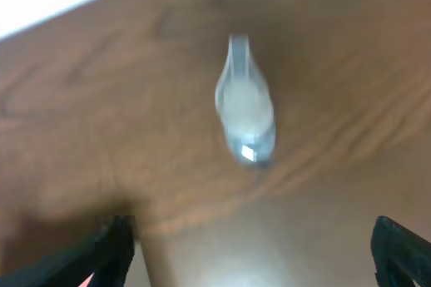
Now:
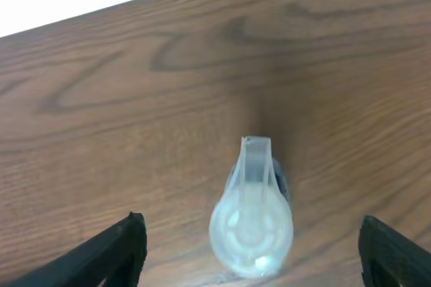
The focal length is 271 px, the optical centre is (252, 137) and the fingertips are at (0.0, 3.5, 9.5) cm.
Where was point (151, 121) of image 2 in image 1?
[158, 80]
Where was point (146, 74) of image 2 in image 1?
[147, 43]
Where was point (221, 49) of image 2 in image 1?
[207, 12]
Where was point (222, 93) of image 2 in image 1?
[214, 50]
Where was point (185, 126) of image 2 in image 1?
[187, 80]
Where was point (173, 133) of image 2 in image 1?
[178, 88]
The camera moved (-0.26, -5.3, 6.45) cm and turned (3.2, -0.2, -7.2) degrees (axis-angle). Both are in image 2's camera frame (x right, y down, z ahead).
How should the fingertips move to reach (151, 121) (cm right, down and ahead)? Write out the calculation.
Match in image 1: (158, 80)
Lens distortion: small
Without the rotation = (158, 80) rotated by (-3.2, 0.2, 7.2) degrees = (167, 85)
Shift in y = 85 - 121 = -36 px
Pixels from centre = 85 - 137 = -52 px
Depth = (focal length × move down - pixels from centre × move ahead) / shift = (271 × (-5.3) - (-52) × 6.45) / (-36) = (-1436.3 - (-335.4)) / (-36) = -1100.9 / (-36) = 30.6 cm
Right of the camera = (x - centre x) × depth / focal length = (151 - 252) × 30.6 / 271 = -11.4 cm
Down from the camera = (y - centre y) × depth / focal length = (121 - 137) × 30.6 / 271 = -1.8 cm
From the fingertips = (right, down, depth) - fingertips = (-11.4, -1.8, 30.6) - (0.0, 3.5, 9.5) = (-11.4, -5.3, 21.1) cm
Between the fingers? no
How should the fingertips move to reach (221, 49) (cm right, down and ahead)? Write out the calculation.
Match in image 1: (207, 12)
Lens distortion: small
Without the rotation = (207, 12) rotated by (-3.2, 0.2, 7.2) degrees = (224, 26)
Shift in y = 26 - 49 = -23 px
Pixels from centre = 26 - 137 = -111 px
Depth = (focal length × move down - pixels from centre × move ahead) / shift = (271 × (-5.3) - (-111) × 6.45) / (-23) = (-1436.3 - (-715.95)) / (-23) = -720.35 / (-23) = 31.3 cm
Right of the camera = (x - centre x) × depth / focal length = (221 - 252) × 31.3 / 271 = -3.6 cm
Down from the camera = (y - centre y) × depth / focal length = (49 - 137) × 31.3 / 271 = -10.2 cm
From the fingertips = (right, down, depth) - fingertips = (-3.6, -10.2, 31.3) - (0.0, 3.5, 9.5) = (-3.6, -13.7, 21.8) cm
Between the fingers? no
